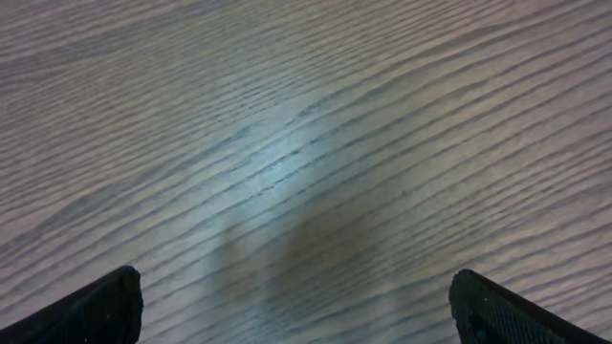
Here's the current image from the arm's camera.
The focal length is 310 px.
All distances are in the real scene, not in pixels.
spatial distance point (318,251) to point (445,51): 5.8 inches
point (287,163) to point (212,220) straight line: 2.2 inches
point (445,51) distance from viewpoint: 7.6 inches
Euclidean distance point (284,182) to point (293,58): 3.0 inches
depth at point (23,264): 7.2 inches
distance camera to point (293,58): 7.6 inches
